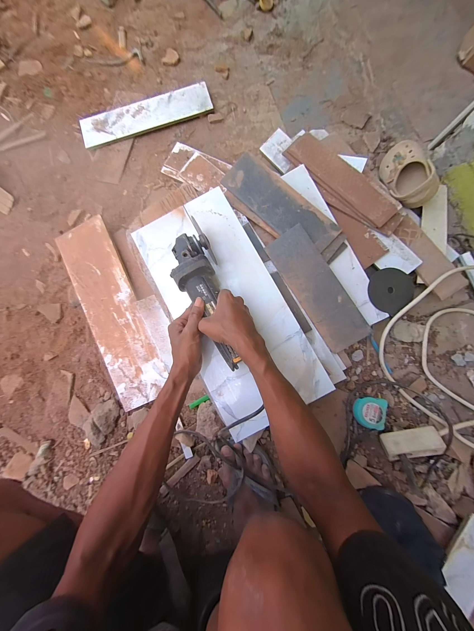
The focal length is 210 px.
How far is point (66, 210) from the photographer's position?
60.6 cm

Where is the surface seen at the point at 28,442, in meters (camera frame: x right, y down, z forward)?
(-0.534, 0.326, 0.546)

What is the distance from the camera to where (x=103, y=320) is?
21.53 inches

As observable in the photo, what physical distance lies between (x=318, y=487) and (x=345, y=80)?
959 mm

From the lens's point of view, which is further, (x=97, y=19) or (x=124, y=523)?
(x=97, y=19)

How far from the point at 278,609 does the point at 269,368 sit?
21.4 centimetres

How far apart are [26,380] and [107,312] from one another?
0.288 meters

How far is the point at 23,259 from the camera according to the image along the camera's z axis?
0.594m

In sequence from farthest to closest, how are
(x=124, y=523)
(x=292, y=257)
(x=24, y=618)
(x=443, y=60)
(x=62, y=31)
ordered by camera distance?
1. (x=62, y=31)
2. (x=443, y=60)
3. (x=292, y=257)
4. (x=124, y=523)
5. (x=24, y=618)

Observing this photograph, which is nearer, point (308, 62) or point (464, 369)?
point (464, 369)

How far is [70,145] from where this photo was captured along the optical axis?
24.56 inches

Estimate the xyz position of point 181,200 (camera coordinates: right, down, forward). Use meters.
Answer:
(-0.128, -0.264, 0.487)

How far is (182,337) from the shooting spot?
1.147 feet

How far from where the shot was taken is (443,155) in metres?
0.516

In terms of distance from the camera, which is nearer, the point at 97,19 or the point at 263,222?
the point at 263,222

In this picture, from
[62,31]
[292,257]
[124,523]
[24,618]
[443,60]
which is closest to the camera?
[24,618]

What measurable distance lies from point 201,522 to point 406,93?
120.5 cm

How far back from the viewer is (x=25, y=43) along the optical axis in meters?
0.685

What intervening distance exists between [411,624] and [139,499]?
0.286 meters

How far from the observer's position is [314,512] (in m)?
0.270

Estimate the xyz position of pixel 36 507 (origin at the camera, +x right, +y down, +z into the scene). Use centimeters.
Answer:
(-27.7, 26.5, 29.4)

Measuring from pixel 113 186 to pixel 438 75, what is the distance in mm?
933

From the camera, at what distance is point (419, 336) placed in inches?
19.90
